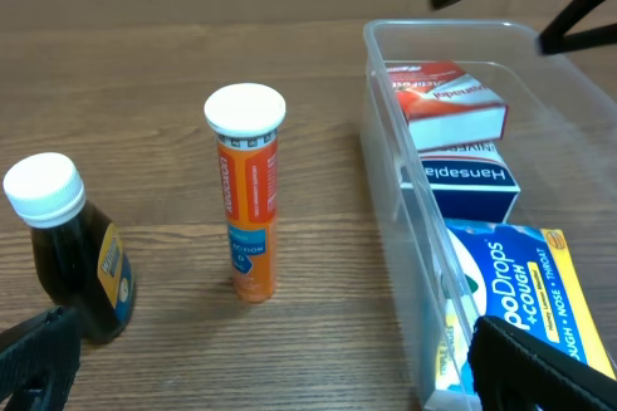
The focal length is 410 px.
Prompt: From this photo, how wide is the dark bottle at (x=78, y=249)? A rough figure will do. Spell it out.
Response: Forty-three millimetres

Prompt: Which is closer to where the photo was taken from, the dark bottle at (x=78, y=249) or the container at (x=592, y=167)?
Response: The dark bottle

Prompt: Report the point-to-point distance between the dark bottle at (x=78, y=249) and the container at (x=592, y=167). A rough figure will do. Spell it out.
Response: Three hundred six millimetres

